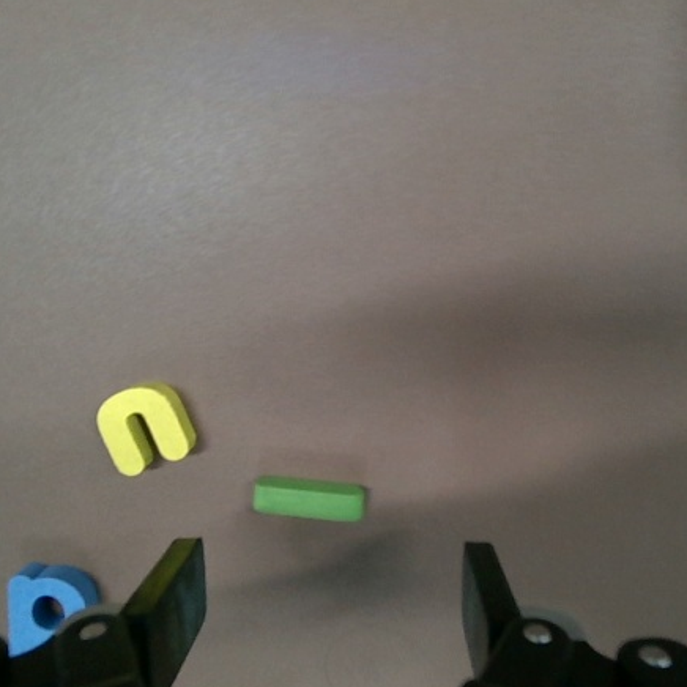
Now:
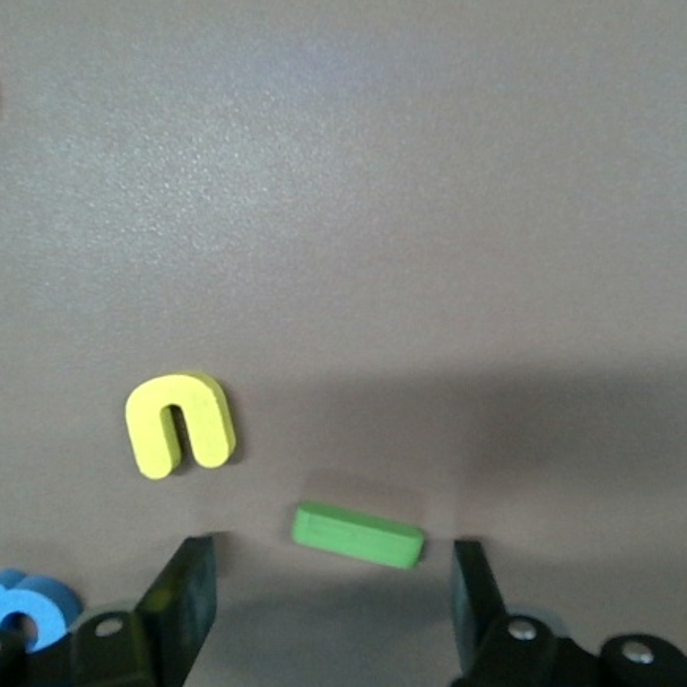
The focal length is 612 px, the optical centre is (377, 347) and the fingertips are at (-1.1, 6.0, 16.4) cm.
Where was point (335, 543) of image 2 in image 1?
[290, 508]
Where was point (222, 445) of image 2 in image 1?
[182, 441]
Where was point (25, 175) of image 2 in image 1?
out of view
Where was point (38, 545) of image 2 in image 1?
[50, 541]
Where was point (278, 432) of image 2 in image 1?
[228, 422]
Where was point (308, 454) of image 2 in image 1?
[257, 437]
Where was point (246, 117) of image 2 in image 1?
[155, 156]
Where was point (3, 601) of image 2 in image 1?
[31, 589]
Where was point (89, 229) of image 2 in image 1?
[39, 274]
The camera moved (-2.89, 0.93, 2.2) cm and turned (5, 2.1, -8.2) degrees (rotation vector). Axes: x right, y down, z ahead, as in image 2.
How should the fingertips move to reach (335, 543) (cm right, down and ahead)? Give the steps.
In image 1: (290, 508)
Lens distortion: small
With the camera's turn undone = (290, 508) rotated by (-5, -2.1, 8.2) degrees = (238, 551)
Parallax in x = 238 − 335 = -97 px
Pixels from centre = 238 − 377 = -139 px
Depth = (focal length × move right − pixels from centre × move ahead) / parallax = (612 × (-2.89) − (-139) × 2.2) / (-97) = (-1768.68 − (-305.8)) / (-97) = -1462.88 / (-97) = 15.1 cm
Right of the camera = (x − centre x) × depth / focal length = (335 − 377) × 15.1 / 612 = -1.0 cm
Down from the camera = (y − centre y) × depth / focal length = (543 − 347) × 15.1 / 612 = 4.8 cm
Offset = (right, down, depth) − fingertips = (-1.0, 4.8, 15.1) − (-1.1, 6.0, 16.4) = (0.1, -1.2, -1.3) cm
Between the fingers? maybe
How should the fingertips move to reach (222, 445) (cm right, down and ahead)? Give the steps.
In image 1: (182, 441)
Lens distortion: small
With the camera's turn undone = (182, 441) rotated by (-5, -2.1, 8.2) degrees = (138, 466)
Parallax in x = 138 − 222 = -84 px
Pixels from centre = 138 − 377 = -239 px
Depth = (focal length × move right − pixels from centre × move ahead) / parallax = (612 × (-2.89) − (-239) × 2.2) / (-84) = (-1768.68 − (-525.8)) / (-84) = -1242.88 / (-84) = 14.8 cm
Right of the camera = (x − centre x) × depth / focal length = (222 − 377) × 14.8 / 612 = -3.7 cm
Down from the camera = (y − centre y) × depth / focal length = (445 − 347) × 14.8 / 612 = 2.4 cm
Offset = (right, down, depth) − fingertips = (-3.7, 2.4, 14.8) − (-1.1, 6.0, 16.4) = (-2.6, -3.6, -1.6) cm
Between the fingers? no
